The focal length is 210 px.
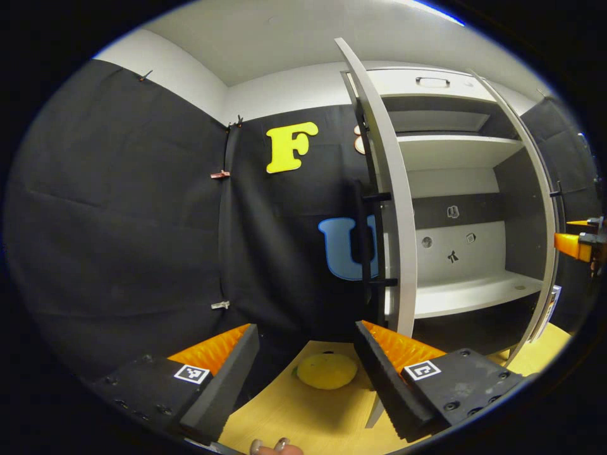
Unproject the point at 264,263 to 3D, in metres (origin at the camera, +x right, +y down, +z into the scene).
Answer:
(-0.204, 0.213, 1.032)

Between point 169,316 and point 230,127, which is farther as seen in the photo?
point 230,127

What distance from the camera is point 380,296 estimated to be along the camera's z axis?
0.406 meters

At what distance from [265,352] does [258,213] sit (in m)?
0.949

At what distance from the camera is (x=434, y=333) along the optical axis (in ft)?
1.642

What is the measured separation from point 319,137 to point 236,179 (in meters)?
0.546

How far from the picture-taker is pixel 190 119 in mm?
823

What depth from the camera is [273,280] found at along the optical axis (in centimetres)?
102.0

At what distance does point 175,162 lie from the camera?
0.760 meters

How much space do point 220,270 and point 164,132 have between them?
2.813ft

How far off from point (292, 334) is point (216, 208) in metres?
0.904

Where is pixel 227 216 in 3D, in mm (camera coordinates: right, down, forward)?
(-417, -70, 1061)

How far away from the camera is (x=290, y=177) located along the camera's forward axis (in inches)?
41.51

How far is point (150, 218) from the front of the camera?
2.080 ft

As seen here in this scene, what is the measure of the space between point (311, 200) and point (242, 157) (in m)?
0.534

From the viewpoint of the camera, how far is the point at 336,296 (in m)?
0.972

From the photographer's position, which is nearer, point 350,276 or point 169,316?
point 169,316

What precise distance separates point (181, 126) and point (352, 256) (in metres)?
1.154

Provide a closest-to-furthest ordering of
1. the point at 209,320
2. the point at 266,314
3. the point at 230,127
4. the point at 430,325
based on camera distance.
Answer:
the point at 430,325
the point at 209,320
the point at 266,314
the point at 230,127

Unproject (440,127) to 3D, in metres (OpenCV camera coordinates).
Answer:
(0.518, -0.429, 0.547)

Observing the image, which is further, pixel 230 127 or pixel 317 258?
pixel 230 127

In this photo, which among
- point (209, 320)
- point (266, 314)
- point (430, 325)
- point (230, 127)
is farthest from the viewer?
point (230, 127)

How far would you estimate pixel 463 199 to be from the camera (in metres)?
0.553
